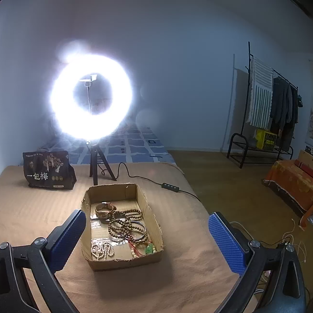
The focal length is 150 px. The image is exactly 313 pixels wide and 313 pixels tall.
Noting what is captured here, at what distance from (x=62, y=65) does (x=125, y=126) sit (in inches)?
40.83

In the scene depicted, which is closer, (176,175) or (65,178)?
(65,178)

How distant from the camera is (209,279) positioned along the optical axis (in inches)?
9.29

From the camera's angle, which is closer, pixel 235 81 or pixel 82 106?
pixel 82 106

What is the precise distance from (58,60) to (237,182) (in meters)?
2.217

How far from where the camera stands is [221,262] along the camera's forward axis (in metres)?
0.280

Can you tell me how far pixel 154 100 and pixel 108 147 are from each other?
0.993 m

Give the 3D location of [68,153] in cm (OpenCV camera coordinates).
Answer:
(-57.2, -2.8, 85.2)

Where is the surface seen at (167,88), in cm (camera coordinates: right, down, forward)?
(13.8, -84.2, 168.8)

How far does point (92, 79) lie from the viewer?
0.395 m

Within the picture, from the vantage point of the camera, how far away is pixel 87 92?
43.7cm

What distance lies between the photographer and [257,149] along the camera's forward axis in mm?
1759

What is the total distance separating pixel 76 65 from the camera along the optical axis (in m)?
0.361

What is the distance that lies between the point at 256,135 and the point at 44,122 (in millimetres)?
2567

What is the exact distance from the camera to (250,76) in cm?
142.5

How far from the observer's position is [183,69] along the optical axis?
63.96 inches

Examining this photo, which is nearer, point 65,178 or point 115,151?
point 65,178
